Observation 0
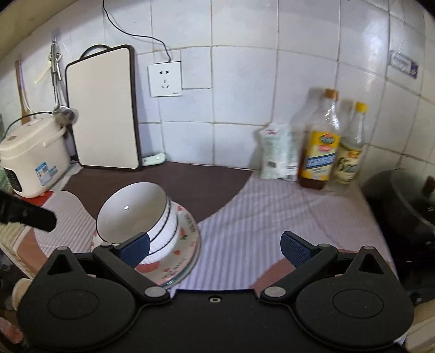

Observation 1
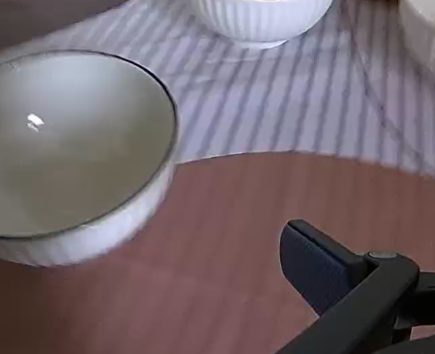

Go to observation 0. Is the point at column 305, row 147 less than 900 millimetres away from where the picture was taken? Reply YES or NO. YES
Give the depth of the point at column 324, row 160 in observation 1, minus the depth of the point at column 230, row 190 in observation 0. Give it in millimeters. -206
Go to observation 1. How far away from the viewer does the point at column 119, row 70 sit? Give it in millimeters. 229
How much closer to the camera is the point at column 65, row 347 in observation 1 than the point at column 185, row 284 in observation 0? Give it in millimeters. 93
